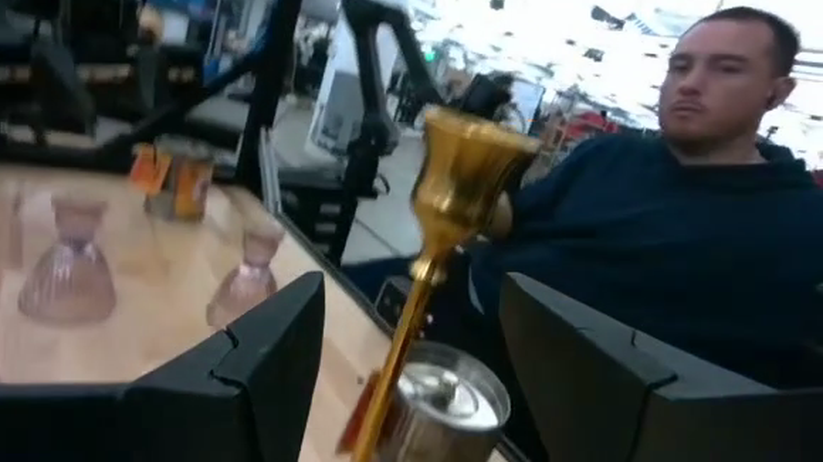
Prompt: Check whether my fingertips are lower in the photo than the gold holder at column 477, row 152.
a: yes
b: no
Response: a: yes

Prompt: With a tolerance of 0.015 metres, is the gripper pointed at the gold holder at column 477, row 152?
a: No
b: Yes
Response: a: No

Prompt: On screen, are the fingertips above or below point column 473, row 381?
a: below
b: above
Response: b: above

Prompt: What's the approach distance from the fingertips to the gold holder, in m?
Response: 0.011 metres.

